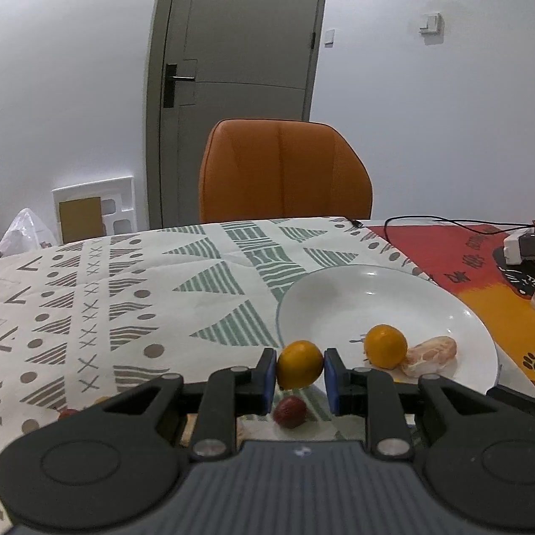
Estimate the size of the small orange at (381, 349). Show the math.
Actual span ~ 3.7 cm
Endpoints: (370, 361), (400, 331)
Span in the image = sqrt((400 - 370)**2 + (361 - 331)**2) = 42 px
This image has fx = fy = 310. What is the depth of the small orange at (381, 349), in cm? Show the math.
Depth = focal length * actual span / span in the image = 310 * 3.7 / 42 = 27.3 cm
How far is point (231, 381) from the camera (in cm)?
9.3
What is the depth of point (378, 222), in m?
0.615
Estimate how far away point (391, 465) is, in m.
0.052
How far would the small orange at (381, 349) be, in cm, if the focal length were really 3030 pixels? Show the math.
Depth = focal length * actual span / span in the image = 3030 * 3.7 / 42 = 266.9 cm
